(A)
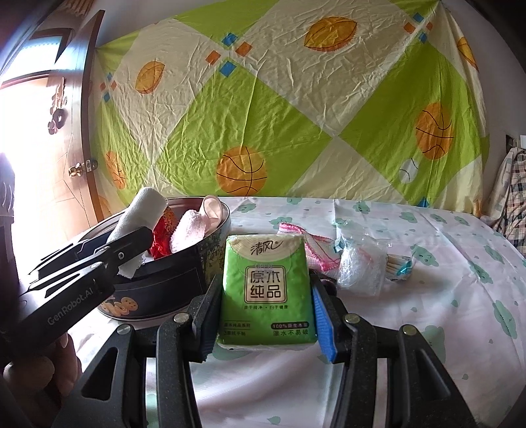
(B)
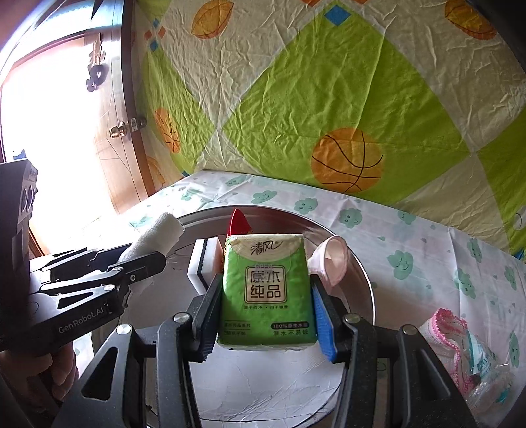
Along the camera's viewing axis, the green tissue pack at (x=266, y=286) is 10 centimeters out.
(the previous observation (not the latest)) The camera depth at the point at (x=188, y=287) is 20 centimeters.
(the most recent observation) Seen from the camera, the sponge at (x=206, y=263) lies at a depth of 19 centimeters.
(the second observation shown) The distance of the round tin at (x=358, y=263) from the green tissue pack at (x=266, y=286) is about 11 centimeters.
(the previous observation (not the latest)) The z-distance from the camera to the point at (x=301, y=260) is 11 centimeters.
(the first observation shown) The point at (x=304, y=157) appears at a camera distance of 48 centimeters.
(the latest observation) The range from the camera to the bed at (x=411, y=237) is 29 centimeters.
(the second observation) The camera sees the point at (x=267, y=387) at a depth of 14 centimeters.
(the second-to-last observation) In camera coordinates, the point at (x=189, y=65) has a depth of 42 centimeters.
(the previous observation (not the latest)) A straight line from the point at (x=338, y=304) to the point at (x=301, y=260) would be 3 centimeters long.
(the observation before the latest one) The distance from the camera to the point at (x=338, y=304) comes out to 9 centimeters.
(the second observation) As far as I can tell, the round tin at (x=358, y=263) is 17 centimeters from the camera.
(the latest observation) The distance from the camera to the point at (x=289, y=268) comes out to 11 centimeters.
